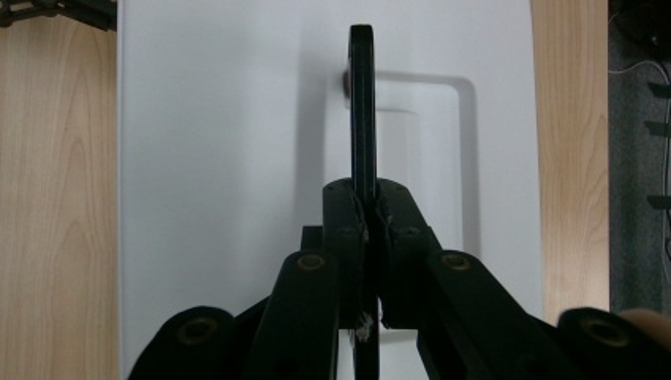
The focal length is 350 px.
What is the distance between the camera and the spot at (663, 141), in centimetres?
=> 118 cm.
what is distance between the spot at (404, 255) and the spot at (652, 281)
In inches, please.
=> 61 in.
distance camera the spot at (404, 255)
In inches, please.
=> 3 in.
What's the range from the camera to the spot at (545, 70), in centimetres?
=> 33 cm.
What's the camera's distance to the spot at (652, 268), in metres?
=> 1.15 m.
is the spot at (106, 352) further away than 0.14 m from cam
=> Yes.
